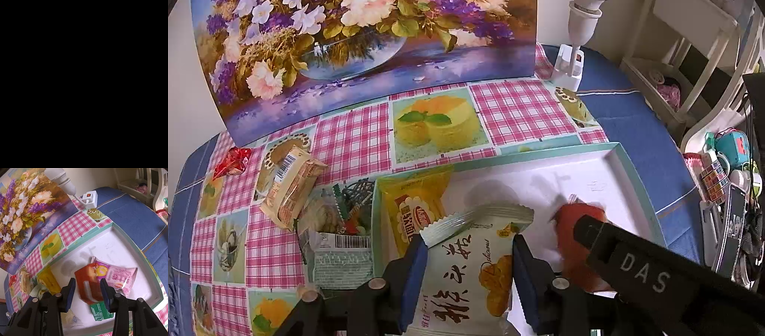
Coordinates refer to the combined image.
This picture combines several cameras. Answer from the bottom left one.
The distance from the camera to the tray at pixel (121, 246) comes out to 187 millimeters.
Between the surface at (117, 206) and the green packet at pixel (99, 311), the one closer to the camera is the green packet at pixel (99, 311).
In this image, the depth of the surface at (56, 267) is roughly 239 millimeters.
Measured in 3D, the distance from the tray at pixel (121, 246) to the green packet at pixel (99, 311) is 162 millimeters.
